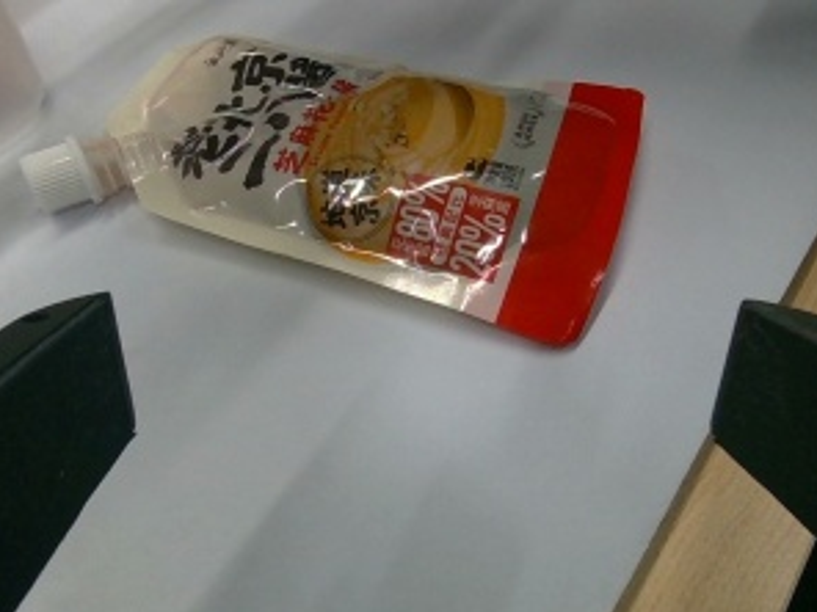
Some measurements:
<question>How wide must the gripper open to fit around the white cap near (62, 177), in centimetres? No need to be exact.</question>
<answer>2 centimetres</answer>
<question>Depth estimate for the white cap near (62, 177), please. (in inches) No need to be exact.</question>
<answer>7 inches</answer>
